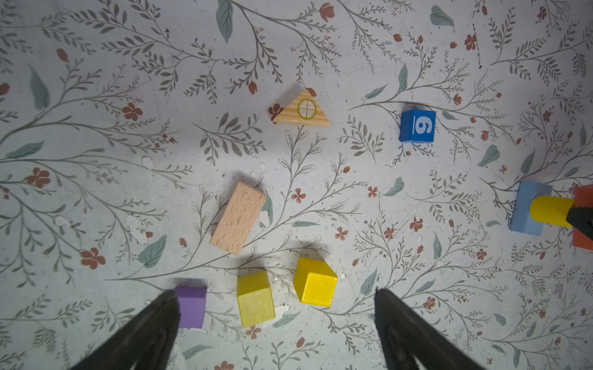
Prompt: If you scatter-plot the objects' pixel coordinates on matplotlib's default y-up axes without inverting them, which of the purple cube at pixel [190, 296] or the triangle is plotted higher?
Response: The purple cube

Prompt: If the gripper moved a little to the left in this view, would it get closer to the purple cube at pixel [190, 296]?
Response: Yes

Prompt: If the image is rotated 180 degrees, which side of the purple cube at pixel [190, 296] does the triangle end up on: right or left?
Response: Left

